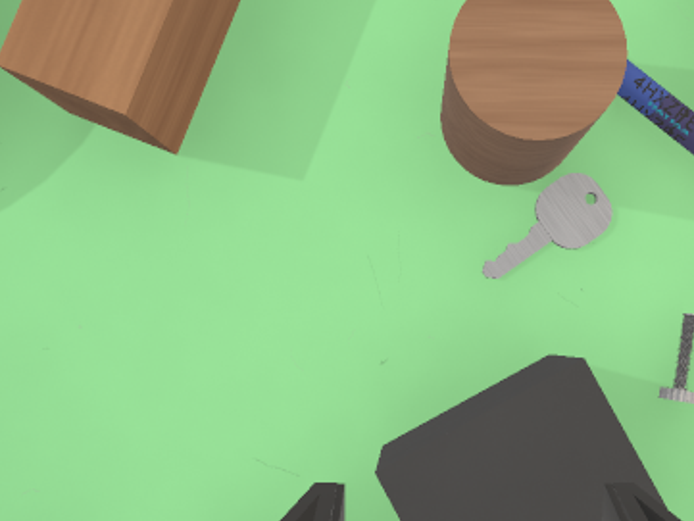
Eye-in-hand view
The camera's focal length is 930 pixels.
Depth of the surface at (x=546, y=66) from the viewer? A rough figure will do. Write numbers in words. twenty-four centimetres
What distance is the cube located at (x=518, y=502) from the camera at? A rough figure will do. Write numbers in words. twenty-four centimetres
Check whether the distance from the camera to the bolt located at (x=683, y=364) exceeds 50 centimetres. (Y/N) N
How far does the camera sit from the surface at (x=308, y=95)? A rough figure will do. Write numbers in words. thirty-one centimetres
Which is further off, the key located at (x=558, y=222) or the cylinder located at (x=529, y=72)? the key
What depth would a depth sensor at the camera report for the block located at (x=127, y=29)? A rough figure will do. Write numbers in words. twenty-six centimetres
